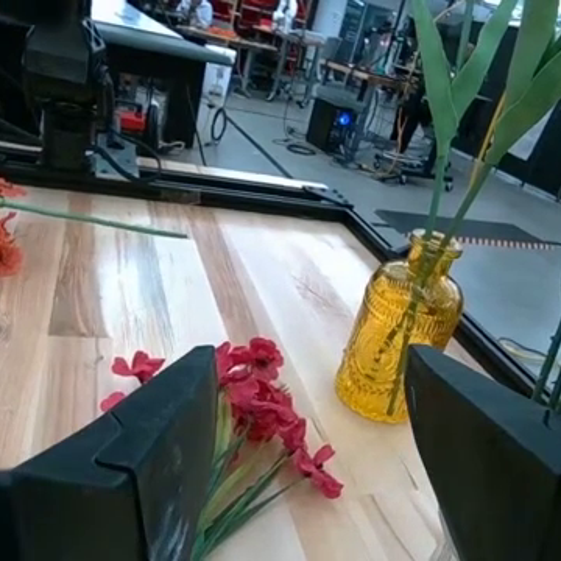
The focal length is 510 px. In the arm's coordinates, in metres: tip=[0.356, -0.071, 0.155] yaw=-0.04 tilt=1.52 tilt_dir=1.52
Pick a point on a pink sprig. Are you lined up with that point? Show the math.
Pink sprig: pixel (257, 409)
Going straight down, the gripper lands: below the picture
Gap right in the picture ≈ 0.010 m
Gap up in the picture ≈ 0.133 m
Picture right, in the arm's axes = (cos(yaw), sin(yaw)) = (cos(-0.04), sin(-0.04)) = (0.999, -0.040)
Picture up, in the arm's axes = (-sin(yaw), cos(yaw)) = (0.040, 0.999)
Move = gap right × picture right + gap up × picture up = 0.010 × (0.999, -0.040) + 0.133 × (0.040, 0.999) = (0.015, 0.132) m
Target = tip + move = (0.356, -0.071) + (0.015, 0.132) = (0.371, 0.061) m
Length of the move = √(0.015² + 0.132²) = 0.133 m
Lined up (within 0.02 m)? 0.133 ≥ 0.02, so no
